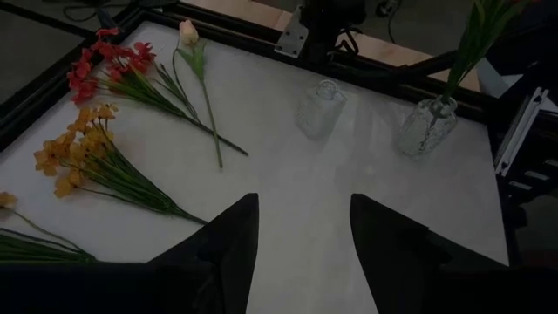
To line up with the small jar, the gripper must shift right.
The small jar lies ahead of the gripper tips, along the gripper axis, by 33 centimetres.
